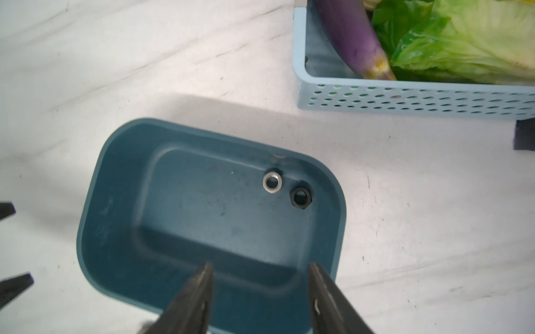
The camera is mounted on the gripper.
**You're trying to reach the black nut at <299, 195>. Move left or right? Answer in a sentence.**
With the gripper as reference, the black nut at <299, 195> sits to the right.

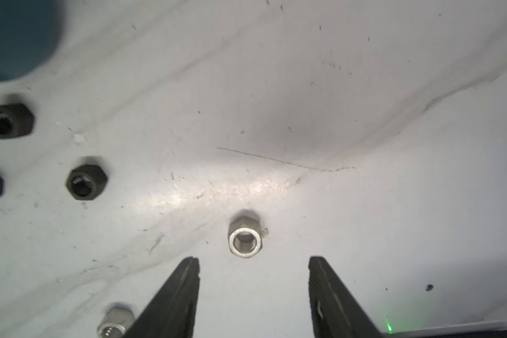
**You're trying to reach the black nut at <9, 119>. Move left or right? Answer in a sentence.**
With the gripper as reference, the black nut at <9, 119> sits to the left.

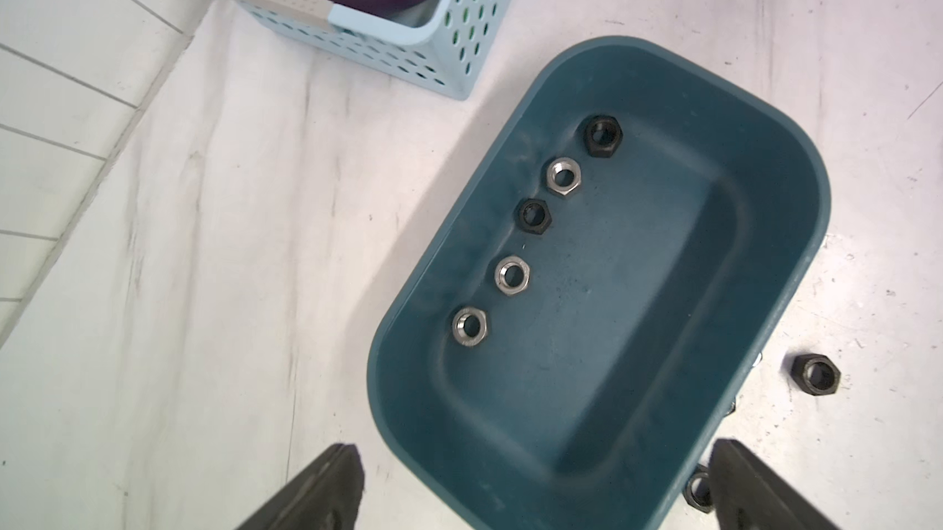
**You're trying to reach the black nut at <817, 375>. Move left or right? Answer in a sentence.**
With the gripper as reference, the black nut at <817, 375> sits to the right.

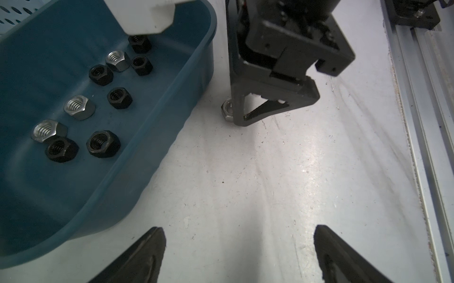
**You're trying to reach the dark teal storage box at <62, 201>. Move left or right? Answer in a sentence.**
With the gripper as reference, the dark teal storage box at <62, 201> sits to the left.

